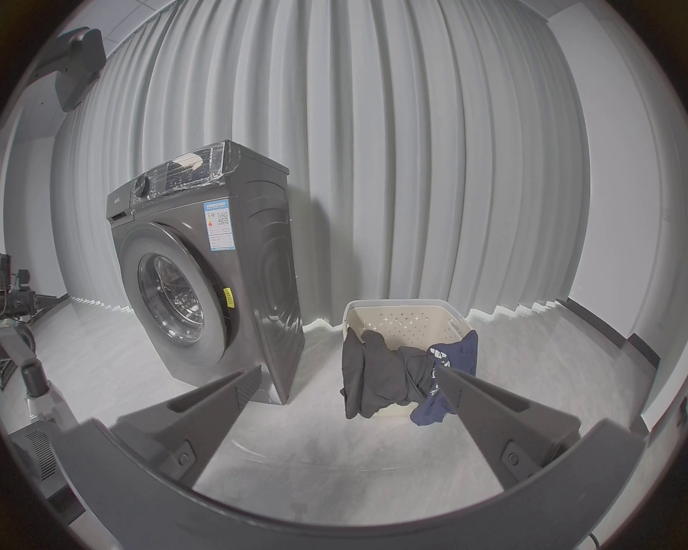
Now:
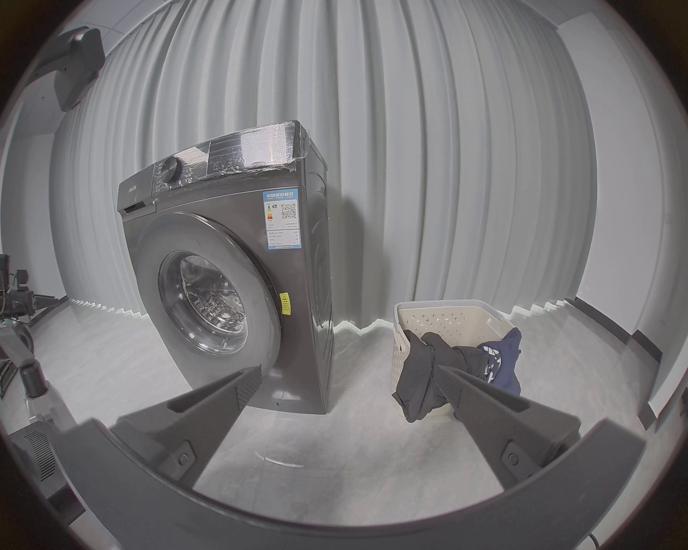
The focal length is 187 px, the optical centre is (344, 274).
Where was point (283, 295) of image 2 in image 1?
[226, 290]
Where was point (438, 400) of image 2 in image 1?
[380, 399]
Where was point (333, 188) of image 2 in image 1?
[300, 190]
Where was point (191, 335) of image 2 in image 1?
[164, 323]
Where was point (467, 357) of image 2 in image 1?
[407, 358]
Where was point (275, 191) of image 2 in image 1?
[212, 201]
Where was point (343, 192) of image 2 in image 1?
[312, 193]
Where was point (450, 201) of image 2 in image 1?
[418, 199]
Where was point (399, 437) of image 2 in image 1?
[351, 434]
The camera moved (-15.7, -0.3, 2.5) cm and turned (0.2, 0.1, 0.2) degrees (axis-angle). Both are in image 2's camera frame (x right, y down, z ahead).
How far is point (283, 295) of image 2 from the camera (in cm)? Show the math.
Match in image 1: (226, 290)
Lens distortion: too large to triangulate
Estimated depth ≈ 38.3 cm
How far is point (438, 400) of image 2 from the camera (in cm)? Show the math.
Match in image 1: (380, 399)
Lens distortion: too large to triangulate
Estimated depth ≈ 40.7 cm
